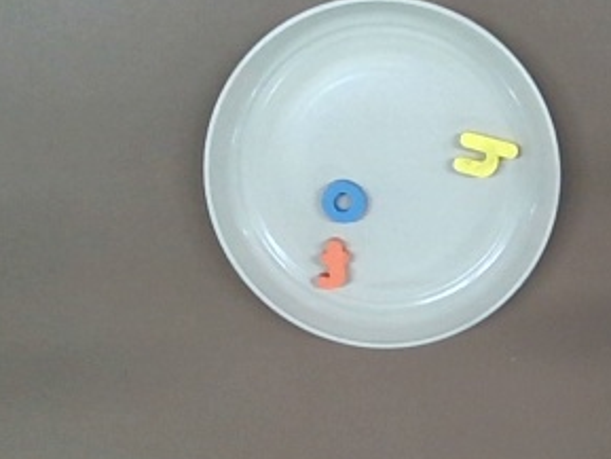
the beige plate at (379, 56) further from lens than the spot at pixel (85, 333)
No.
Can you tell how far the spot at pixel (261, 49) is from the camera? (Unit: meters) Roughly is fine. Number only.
0.45
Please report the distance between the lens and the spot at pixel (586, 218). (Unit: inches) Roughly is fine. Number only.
18
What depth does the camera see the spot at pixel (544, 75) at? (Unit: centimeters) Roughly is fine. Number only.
45
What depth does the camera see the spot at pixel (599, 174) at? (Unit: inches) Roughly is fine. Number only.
18
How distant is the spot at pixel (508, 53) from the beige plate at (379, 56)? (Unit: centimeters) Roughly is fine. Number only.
7
